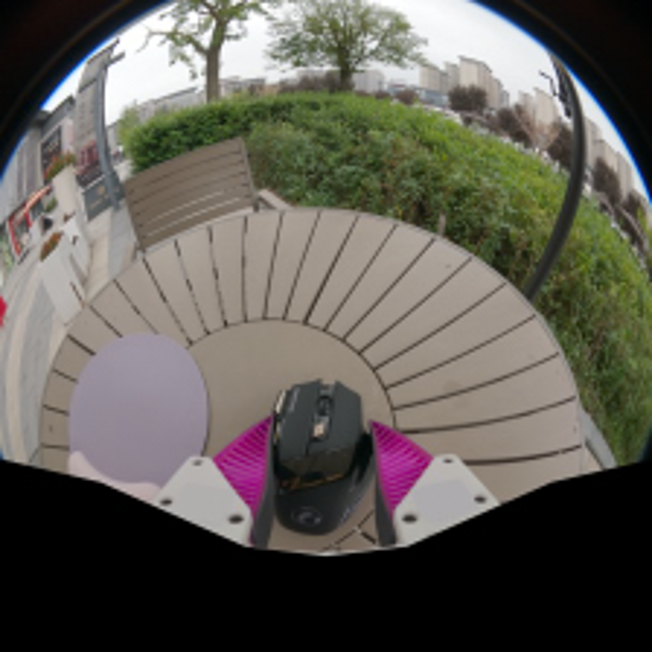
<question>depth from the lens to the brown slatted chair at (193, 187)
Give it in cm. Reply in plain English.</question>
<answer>Relative to the camera, the brown slatted chair at (193, 187) sits at a depth of 72.5cm.</answer>
